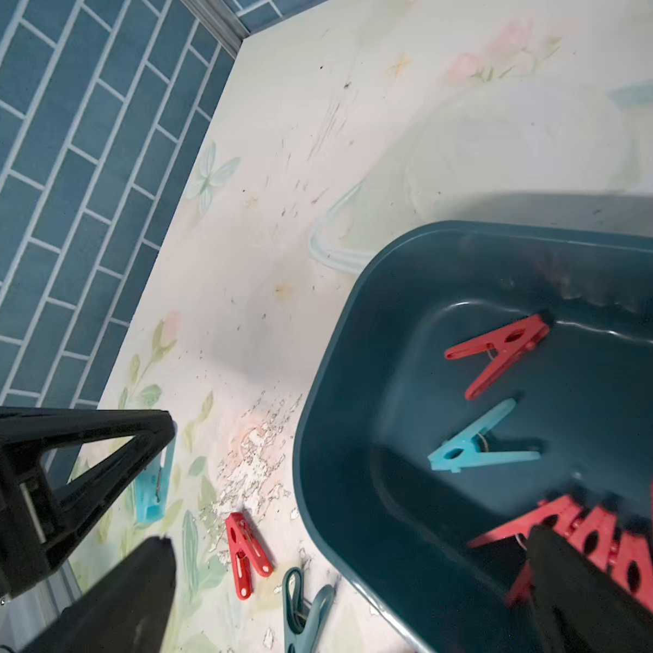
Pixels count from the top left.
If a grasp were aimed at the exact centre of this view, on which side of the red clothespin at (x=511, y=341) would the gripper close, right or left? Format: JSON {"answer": "left"}
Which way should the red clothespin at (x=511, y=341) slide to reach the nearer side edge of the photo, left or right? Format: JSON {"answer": "right"}
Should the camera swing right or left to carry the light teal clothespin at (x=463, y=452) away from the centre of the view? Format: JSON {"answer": "left"}
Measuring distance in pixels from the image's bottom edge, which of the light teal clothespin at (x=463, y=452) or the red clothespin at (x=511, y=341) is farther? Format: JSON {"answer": "the red clothespin"}
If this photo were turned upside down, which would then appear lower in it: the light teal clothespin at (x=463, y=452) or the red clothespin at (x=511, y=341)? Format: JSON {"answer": "the red clothespin"}
